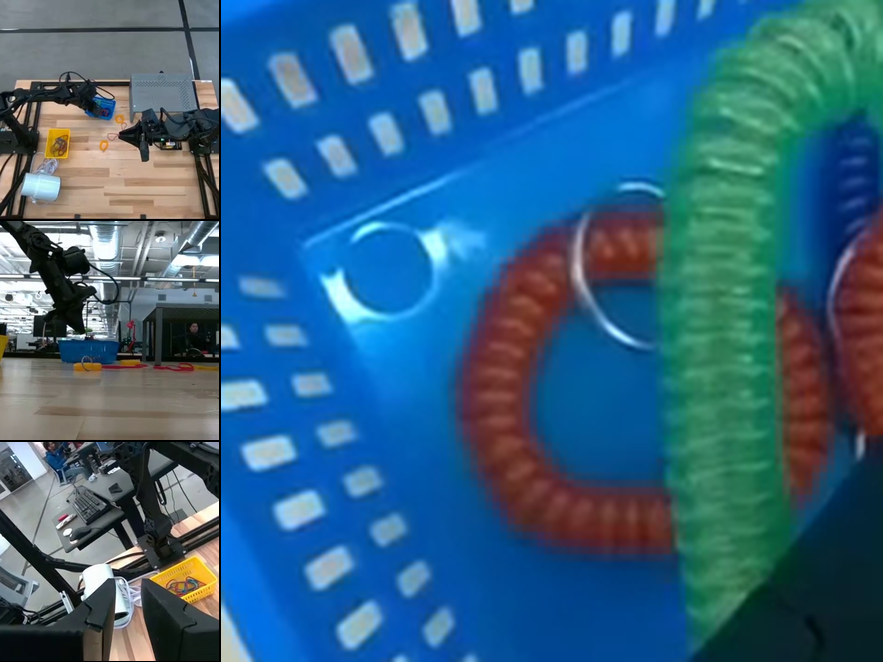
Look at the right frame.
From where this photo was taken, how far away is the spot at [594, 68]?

Roughly 6.9 inches

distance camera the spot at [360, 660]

Roughly 5.3 inches

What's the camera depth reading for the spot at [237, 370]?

Roughly 5.7 inches

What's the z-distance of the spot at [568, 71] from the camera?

Roughly 6.9 inches

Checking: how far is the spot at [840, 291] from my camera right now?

Roughly 6.7 inches

